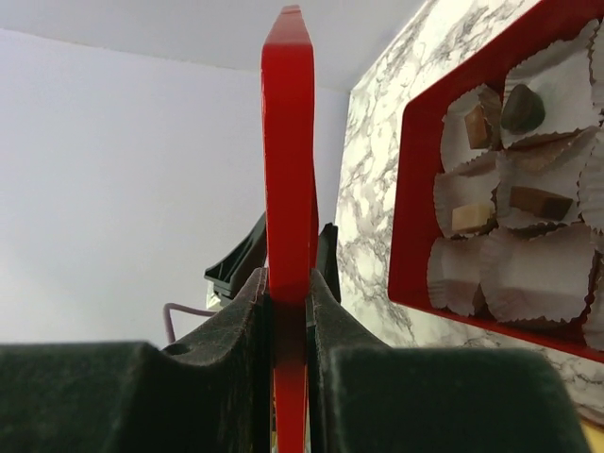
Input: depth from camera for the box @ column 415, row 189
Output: 36.7 cm, roughly.
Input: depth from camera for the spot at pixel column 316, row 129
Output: 83.0 cm, roughly.
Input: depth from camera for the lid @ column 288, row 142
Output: 8.5 cm, roughly.
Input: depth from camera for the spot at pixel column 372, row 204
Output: 59.8 cm, roughly.
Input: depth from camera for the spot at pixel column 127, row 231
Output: 75.1 cm, roughly.
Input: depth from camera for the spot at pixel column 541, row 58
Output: 25.9 cm, roughly.
